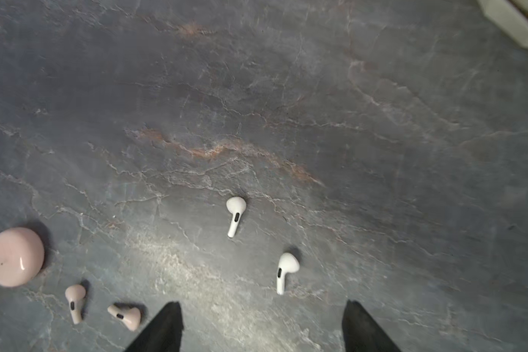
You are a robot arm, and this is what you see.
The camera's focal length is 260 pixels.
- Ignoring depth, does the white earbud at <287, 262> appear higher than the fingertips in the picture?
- Yes.
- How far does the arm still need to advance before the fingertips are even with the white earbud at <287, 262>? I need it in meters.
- 0.092m or so.
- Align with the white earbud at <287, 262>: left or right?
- The white earbud at <287, 262>? right.
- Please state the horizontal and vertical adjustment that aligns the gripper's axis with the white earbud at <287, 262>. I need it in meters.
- It's 0.021m right and 0.064m down in the gripper's frame.
